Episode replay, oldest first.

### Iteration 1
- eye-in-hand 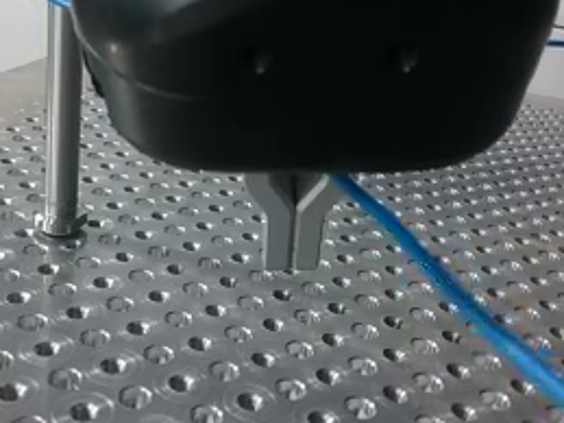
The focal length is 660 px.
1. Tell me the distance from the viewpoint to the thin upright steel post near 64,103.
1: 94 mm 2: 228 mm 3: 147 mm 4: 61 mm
2
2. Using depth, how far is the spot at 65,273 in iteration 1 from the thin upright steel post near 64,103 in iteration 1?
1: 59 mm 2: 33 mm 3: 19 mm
1
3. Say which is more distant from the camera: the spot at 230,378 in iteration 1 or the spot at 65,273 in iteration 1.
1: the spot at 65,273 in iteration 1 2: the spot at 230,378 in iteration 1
1

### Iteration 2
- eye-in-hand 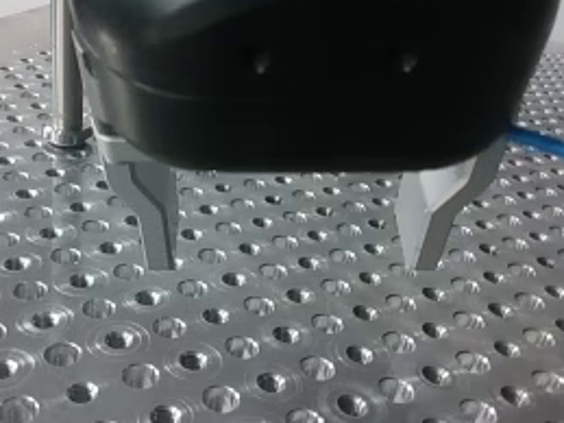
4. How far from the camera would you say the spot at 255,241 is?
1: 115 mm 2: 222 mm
2
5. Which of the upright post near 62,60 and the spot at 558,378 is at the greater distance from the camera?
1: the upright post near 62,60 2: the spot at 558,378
1
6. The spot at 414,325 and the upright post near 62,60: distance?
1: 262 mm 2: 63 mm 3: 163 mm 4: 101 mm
3

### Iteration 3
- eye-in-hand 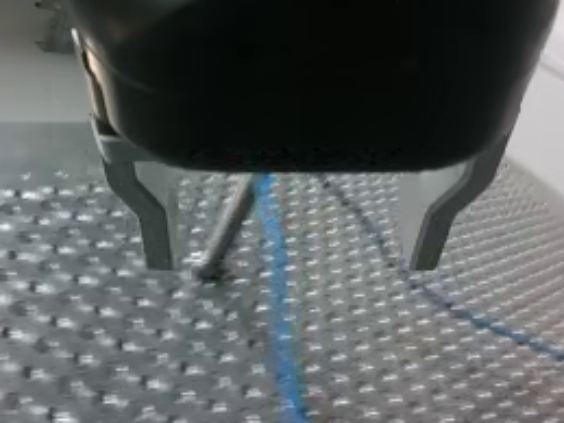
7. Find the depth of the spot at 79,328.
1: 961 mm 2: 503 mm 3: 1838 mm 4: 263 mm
4
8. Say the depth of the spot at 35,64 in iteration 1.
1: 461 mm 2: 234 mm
1

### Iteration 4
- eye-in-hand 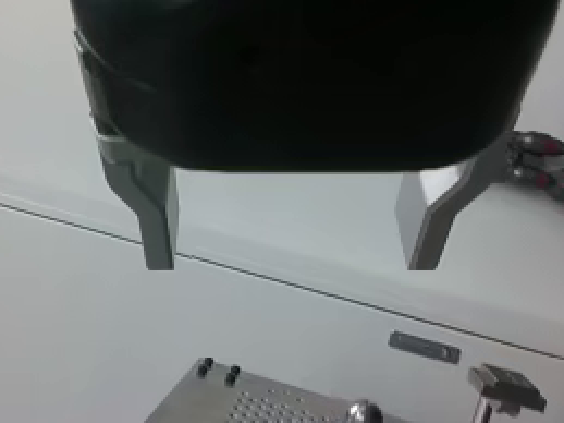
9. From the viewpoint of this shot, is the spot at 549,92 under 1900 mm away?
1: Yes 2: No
1
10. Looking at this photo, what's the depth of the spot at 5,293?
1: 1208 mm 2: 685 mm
1
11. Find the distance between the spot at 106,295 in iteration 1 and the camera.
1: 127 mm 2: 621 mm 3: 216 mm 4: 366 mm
3
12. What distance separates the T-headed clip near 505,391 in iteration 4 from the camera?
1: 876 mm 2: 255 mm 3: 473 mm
3
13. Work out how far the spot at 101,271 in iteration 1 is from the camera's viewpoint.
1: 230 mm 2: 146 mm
1
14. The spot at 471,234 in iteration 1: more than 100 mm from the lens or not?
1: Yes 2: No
1
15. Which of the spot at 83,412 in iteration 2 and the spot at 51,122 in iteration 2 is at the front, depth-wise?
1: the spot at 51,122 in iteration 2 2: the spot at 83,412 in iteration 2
2
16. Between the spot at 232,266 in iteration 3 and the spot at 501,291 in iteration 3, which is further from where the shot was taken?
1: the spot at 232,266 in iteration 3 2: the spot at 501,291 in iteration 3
2
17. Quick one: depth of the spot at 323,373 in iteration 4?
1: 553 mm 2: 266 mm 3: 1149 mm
3
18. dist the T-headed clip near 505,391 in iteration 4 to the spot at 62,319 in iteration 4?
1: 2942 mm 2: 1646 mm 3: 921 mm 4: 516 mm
3
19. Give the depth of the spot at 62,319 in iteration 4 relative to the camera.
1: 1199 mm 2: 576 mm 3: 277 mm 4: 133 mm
1
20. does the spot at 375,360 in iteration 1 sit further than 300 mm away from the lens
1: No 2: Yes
1
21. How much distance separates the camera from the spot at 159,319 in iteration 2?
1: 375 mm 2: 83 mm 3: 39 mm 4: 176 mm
4
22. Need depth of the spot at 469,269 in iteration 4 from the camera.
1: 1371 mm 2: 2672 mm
1
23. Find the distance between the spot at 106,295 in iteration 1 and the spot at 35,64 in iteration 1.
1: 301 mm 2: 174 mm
1
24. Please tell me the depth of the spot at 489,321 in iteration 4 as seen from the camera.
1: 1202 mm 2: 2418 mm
1
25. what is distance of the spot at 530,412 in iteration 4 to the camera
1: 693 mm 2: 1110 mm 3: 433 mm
2
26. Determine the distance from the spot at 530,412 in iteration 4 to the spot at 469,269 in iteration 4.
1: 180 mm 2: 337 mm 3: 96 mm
2
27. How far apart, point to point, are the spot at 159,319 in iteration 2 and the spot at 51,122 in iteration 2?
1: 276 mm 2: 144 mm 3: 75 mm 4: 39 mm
2
